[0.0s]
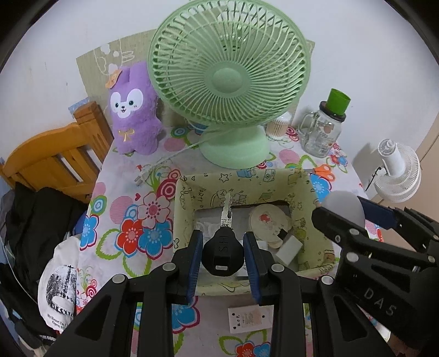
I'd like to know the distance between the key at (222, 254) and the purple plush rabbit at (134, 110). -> 343 millimetres
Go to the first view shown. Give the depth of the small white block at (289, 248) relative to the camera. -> 229 millimetres
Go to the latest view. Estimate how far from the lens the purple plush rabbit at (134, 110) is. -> 298 millimetres
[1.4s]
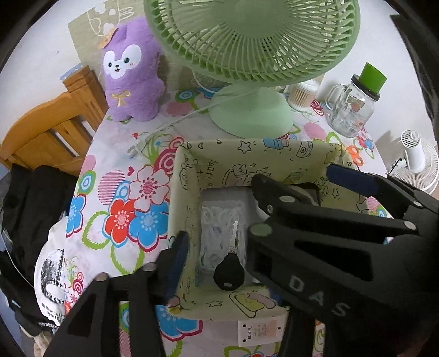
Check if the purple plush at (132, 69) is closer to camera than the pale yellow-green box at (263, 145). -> no
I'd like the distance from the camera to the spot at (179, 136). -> 284 millimetres
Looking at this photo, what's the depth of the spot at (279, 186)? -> 91 millimetres
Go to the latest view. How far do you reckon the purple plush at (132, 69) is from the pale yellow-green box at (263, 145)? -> 265 millimetres
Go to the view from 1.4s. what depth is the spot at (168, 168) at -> 257 millimetres
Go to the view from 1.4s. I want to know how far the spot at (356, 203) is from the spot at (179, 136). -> 286 millimetres
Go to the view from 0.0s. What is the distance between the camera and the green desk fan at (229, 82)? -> 167 millimetres
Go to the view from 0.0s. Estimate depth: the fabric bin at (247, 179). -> 238 millimetres
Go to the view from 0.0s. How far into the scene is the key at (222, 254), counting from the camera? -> 113 millimetres
